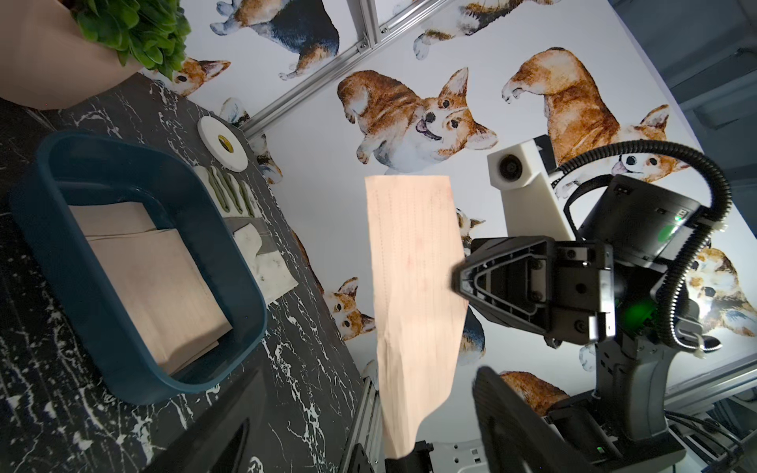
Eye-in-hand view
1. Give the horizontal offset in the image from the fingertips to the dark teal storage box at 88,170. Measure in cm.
From here, 27.9 centimetres left.
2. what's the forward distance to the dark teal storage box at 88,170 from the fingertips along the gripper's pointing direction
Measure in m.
That'd be 0.197 metres.
